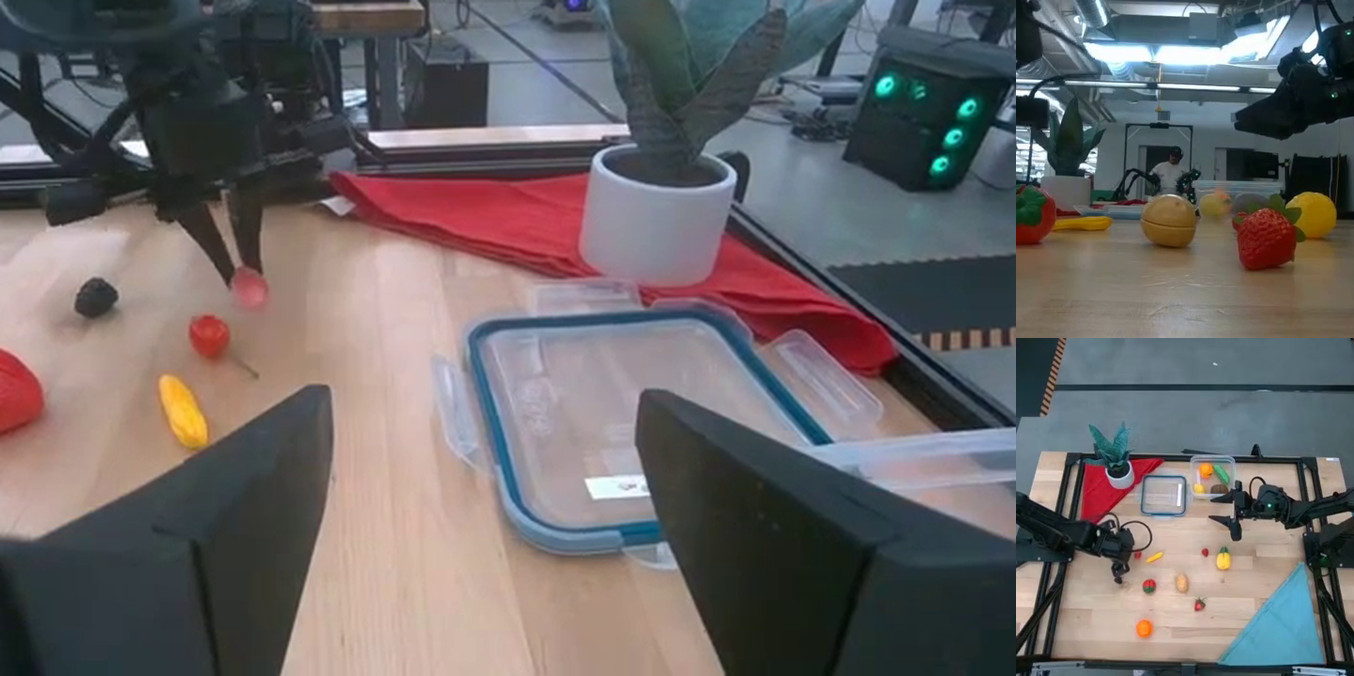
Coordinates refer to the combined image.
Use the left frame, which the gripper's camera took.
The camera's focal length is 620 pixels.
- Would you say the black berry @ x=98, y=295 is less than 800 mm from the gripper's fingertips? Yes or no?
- yes
